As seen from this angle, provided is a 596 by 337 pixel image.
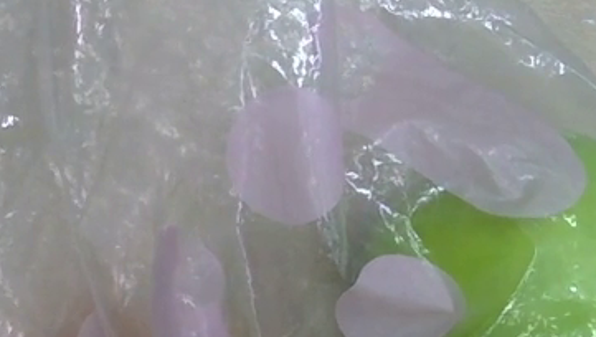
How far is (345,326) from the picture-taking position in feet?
0.451

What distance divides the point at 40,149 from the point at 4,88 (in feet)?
0.067

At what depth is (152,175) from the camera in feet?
0.654

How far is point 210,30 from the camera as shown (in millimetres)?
207

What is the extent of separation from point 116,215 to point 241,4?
7.0 cm

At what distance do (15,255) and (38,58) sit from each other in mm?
57

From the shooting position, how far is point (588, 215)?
0.140 m

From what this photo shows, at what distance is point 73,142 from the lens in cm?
19.9

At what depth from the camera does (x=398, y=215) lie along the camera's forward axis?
0.457ft

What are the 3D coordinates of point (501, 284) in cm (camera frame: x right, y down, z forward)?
(3.6, 2.1, 13.7)

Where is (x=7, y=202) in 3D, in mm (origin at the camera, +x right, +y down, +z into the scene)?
(-83, 9, 195)

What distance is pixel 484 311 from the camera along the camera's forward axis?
0.449 ft

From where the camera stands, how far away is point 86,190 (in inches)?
7.79

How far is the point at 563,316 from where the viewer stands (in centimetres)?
13.7

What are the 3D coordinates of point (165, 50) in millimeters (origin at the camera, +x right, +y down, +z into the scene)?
(-38, -34, 204)
